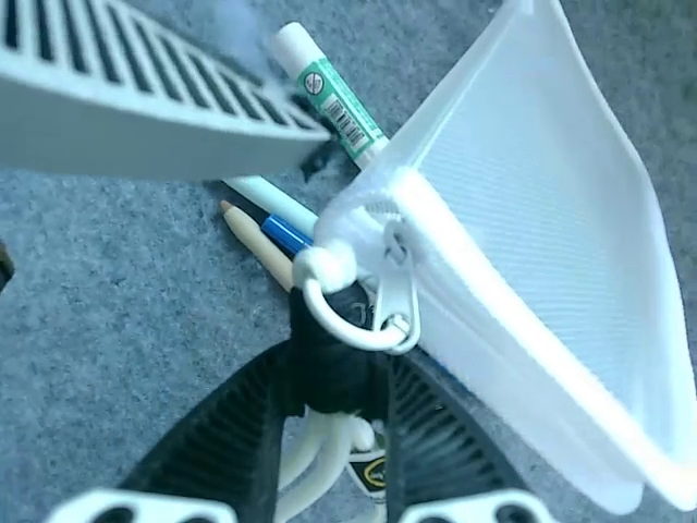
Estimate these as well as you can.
i need the depth for the spot at pixel (404, 90)
A) 25.3 cm B) 43.8 cm
Answer: A)
the spot at pixel (455, 467) further than 10 cm from cam
A) No B) Yes
Answer: A)
Checking: how far is the spot at pixel (478, 411) from my camera right now?
A) 24.4 cm B) 211.1 cm C) 102.8 cm D) 50.0 cm
Answer: A)
